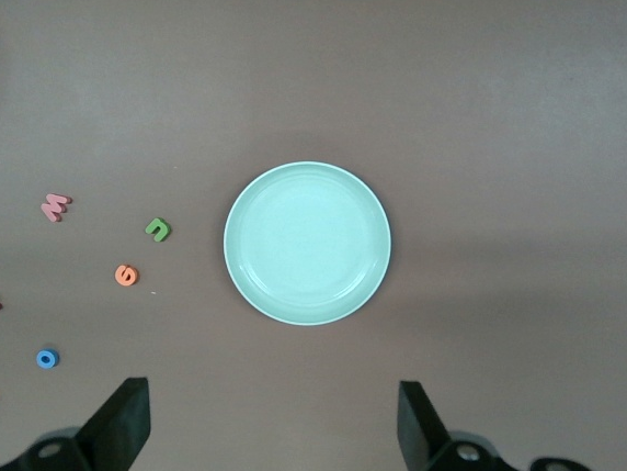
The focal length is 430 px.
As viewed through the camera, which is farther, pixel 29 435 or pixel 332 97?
pixel 29 435

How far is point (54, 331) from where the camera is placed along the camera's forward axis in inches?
21.63

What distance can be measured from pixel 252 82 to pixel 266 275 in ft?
0.76

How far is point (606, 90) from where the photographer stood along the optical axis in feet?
1.63

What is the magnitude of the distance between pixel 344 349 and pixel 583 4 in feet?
1.62

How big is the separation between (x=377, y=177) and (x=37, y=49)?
1.407 feet

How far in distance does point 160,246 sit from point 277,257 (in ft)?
0.49

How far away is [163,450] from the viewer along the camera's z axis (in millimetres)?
581

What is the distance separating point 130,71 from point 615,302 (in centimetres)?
66.3

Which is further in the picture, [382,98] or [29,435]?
[29,435]

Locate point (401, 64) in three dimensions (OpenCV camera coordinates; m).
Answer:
(0.102, -0.198, 0.492)

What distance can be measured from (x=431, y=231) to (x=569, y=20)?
28.4cm

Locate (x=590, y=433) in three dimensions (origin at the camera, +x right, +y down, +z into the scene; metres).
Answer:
(0.373, 0.266, 0.573)

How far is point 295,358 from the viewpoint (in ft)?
1.82

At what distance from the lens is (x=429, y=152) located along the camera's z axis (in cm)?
50.9

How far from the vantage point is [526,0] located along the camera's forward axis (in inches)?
18.92

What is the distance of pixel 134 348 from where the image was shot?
1.818 ft

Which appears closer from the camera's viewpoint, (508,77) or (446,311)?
(508,77)

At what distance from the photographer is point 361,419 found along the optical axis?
571 millimetres

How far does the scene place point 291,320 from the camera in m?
0.52

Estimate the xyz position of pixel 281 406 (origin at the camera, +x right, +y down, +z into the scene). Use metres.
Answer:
(-0.044, 0.230, 0.568)
